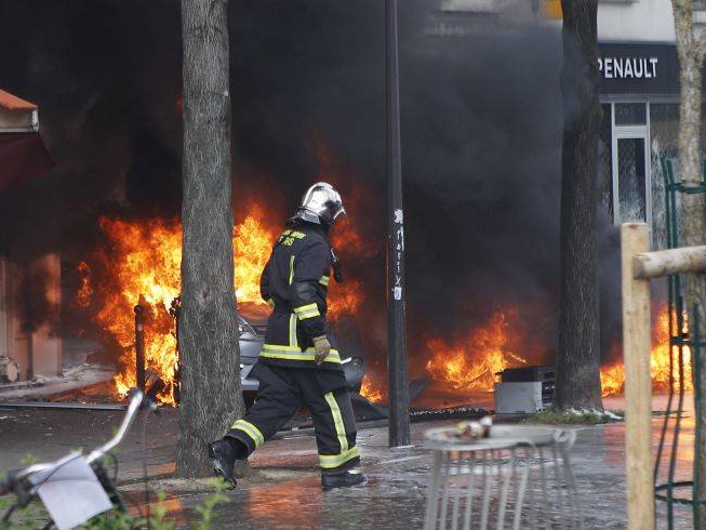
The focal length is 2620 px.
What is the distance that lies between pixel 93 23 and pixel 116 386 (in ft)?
16.2

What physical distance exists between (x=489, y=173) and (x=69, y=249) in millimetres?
6518

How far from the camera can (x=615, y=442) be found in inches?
775

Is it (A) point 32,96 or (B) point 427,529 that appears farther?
(A) point 32,96

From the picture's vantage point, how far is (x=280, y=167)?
113 feet

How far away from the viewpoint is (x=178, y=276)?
3092 cm

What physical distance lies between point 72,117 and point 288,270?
54.3 feet

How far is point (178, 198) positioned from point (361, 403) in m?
8.74

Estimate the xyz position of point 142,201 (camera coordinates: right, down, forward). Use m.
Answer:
(-2.65, -0.80, 32.93)

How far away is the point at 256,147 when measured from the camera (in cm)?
3438

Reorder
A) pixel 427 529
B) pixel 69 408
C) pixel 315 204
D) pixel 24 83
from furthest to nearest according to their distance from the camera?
pixel 24 83 → pixel 69 408 → pixel 315 204 → pixel 427 529

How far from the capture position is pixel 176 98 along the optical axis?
1322 inches

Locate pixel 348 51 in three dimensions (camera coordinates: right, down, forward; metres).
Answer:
(-0.06, -2.86, 35.08)

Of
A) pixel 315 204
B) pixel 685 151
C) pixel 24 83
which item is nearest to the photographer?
pixel 685 151

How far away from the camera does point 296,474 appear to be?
17.7 meters

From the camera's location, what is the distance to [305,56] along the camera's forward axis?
115 ft

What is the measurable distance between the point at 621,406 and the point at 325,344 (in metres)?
12.0

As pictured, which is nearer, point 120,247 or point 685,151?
point 685,151

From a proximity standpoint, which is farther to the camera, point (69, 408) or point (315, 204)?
point (69, 408)

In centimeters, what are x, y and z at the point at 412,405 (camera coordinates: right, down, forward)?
(64, 151, 2827)

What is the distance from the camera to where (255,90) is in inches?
1361

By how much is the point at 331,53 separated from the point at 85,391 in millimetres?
6977

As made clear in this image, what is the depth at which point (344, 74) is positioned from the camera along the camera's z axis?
3502cm
